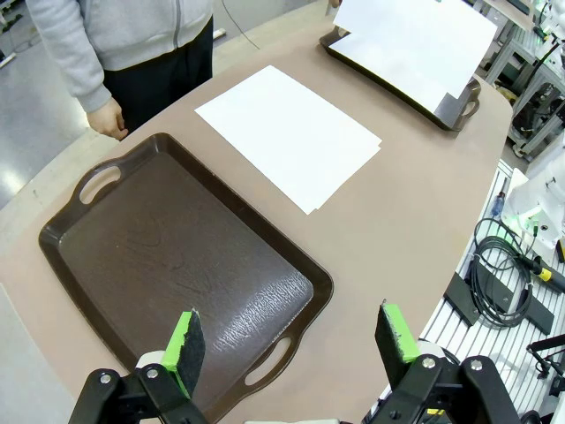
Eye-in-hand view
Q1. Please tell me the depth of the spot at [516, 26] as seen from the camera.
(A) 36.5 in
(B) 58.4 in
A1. B

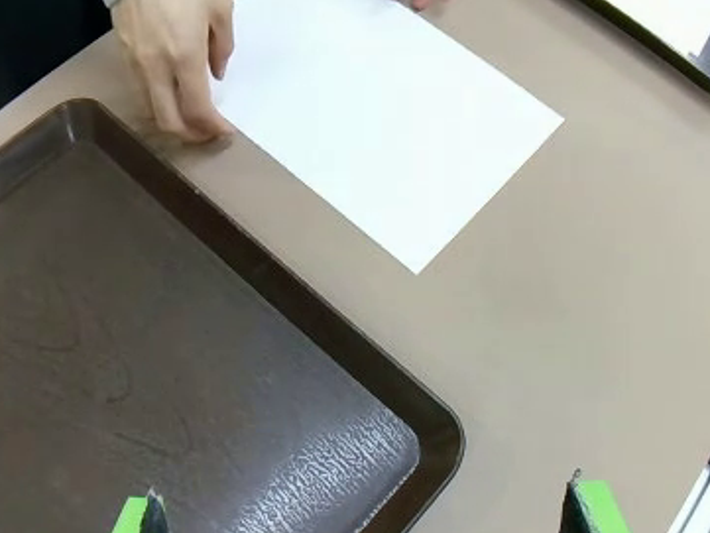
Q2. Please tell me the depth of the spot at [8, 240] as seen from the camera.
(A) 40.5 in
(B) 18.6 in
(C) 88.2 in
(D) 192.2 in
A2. B

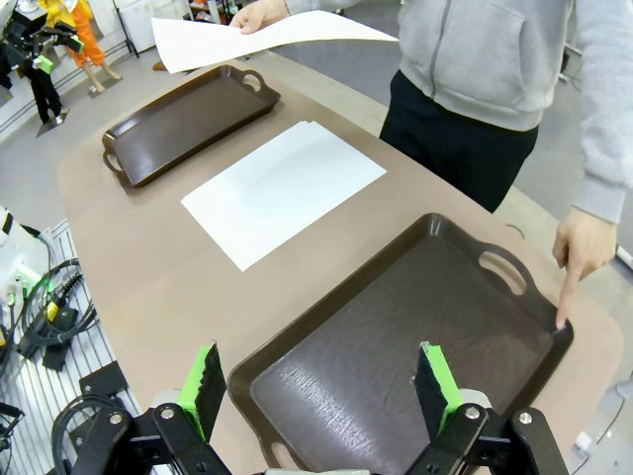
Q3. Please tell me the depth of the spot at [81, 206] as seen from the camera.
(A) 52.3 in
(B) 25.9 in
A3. B

